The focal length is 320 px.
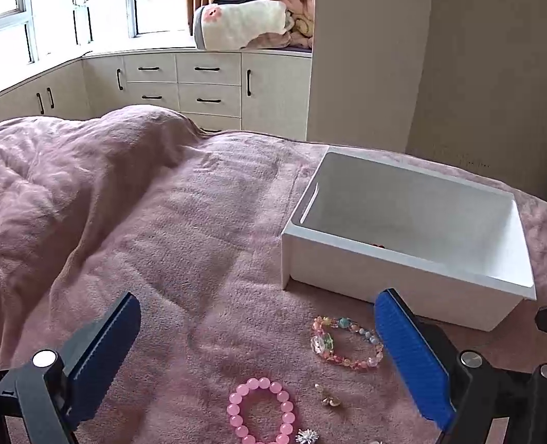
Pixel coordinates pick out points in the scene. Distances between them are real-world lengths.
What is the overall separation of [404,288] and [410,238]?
14.9cm

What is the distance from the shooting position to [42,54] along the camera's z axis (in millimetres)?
1715

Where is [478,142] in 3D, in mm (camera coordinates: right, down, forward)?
(839, -312, 1059)

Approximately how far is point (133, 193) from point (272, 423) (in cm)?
39.6

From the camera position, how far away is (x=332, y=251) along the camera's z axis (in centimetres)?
32.5

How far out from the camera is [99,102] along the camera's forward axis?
1685mm

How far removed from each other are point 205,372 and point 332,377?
5.14 inches

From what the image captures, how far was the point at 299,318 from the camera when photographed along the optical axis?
0.348 meters

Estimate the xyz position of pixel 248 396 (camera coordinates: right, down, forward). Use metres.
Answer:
(-0.023, 0.175, 0.279)

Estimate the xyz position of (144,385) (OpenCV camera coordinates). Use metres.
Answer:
(-0.126, 0.166, 0.267)

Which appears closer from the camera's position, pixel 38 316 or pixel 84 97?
pixel 38 316

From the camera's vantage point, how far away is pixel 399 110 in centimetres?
100.6

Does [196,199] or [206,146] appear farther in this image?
[206,146]

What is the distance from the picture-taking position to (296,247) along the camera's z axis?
0.343 metres

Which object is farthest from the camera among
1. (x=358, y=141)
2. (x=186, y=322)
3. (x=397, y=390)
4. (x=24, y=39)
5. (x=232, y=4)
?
(x=24, y=39)

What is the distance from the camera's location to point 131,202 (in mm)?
467

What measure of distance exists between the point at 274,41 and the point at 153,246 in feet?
4.016

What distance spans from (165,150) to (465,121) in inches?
42.94

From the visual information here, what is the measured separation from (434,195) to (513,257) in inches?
5.71

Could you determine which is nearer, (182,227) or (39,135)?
(182,227)

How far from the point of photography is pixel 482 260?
40.1 centimetres

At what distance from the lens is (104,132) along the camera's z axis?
53.6 centimetres

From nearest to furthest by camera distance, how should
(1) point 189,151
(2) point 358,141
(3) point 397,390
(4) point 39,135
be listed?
1. (3) point 397,390
2. (1) point 189,151
3. (4) point 39,135
4. (2) point 358,141
